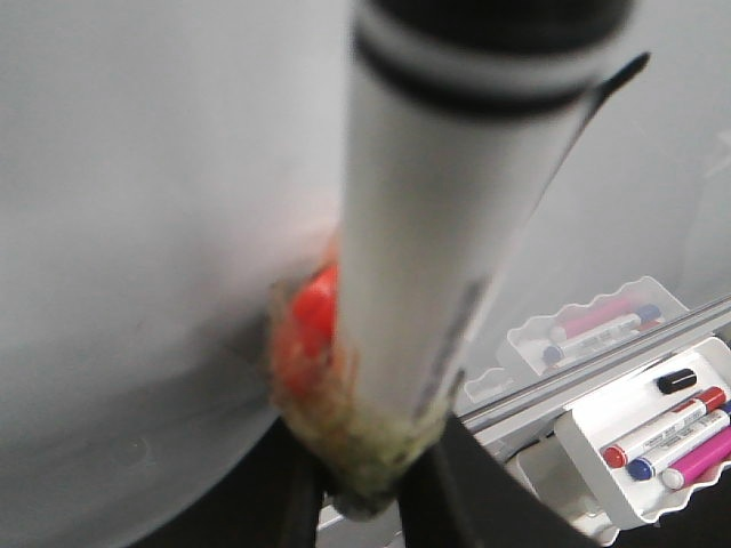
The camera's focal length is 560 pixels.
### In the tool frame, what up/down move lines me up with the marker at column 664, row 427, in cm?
Move the gripper 21.4 centimetres down.

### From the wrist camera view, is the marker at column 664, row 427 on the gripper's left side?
nope

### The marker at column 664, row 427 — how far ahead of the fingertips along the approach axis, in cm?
Around 26.9 centimetres forward.

